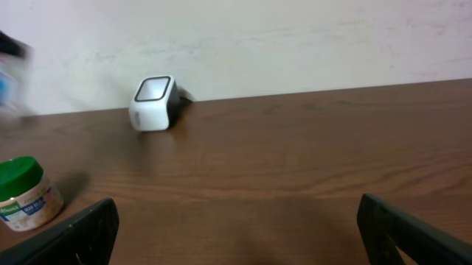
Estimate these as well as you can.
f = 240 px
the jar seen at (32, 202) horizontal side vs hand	left
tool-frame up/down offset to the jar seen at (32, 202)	13.8 centimetres down
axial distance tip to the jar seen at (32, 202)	16.6 centimetres
